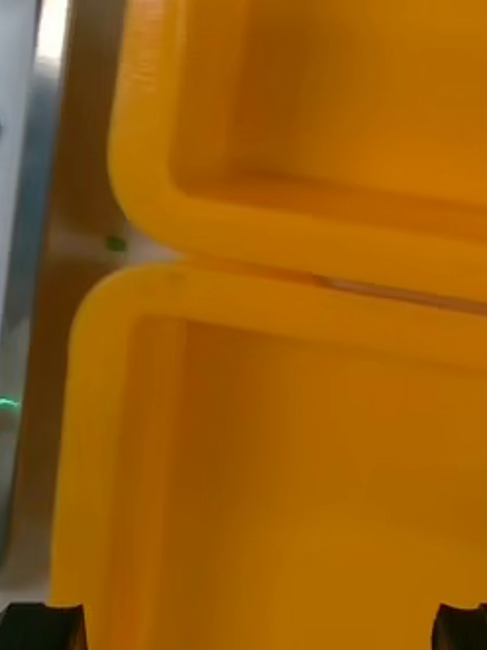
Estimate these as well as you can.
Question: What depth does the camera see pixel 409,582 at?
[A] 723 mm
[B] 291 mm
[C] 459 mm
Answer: [B] 291 mm

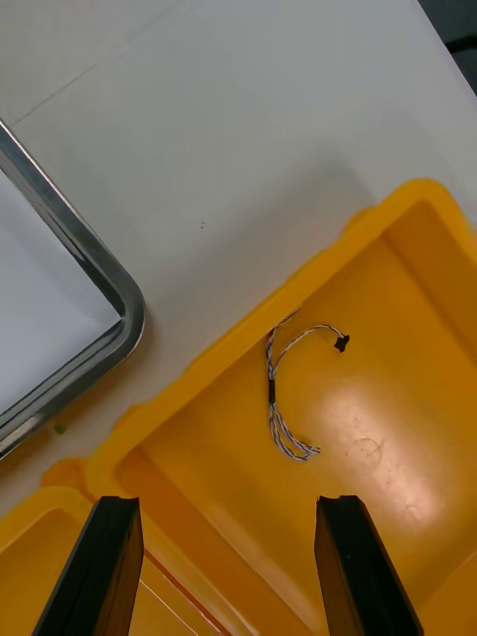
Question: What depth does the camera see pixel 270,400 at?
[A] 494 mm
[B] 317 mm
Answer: [B] 317 mm

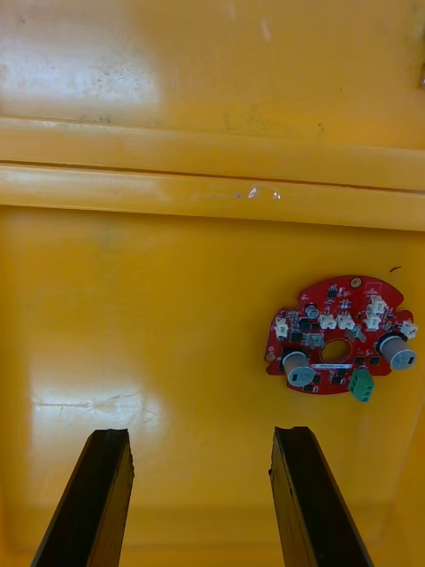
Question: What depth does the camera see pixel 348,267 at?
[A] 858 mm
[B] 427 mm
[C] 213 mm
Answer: [C] 213 mm

